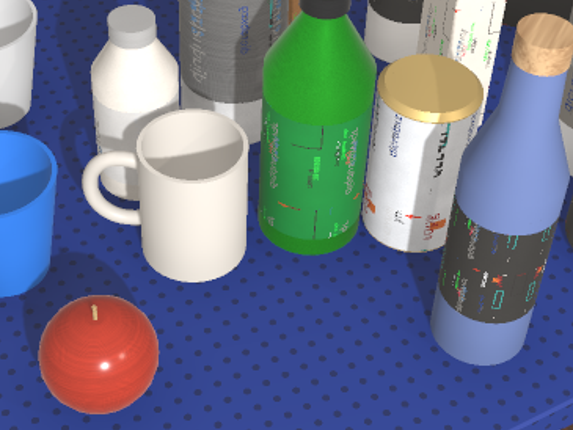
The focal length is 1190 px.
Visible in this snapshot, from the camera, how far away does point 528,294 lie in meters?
0.691

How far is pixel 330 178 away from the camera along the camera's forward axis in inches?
29.14

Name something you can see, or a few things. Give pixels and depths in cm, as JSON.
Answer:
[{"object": "bottle", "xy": [131, 90], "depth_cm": 75.1}]

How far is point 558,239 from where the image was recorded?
0.808 meters

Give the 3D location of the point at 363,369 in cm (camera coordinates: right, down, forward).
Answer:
(4.7, 9.4, 72.4)

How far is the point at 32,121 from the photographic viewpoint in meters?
0.871

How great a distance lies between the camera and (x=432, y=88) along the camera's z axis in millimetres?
724

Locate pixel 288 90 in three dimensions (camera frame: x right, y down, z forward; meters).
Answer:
(0.001, -0.074, 0.698)

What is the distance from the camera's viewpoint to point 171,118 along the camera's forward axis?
2.462 ft

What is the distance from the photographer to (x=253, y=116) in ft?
2.776

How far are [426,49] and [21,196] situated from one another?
1.003 ft

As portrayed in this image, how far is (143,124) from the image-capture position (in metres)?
0.770
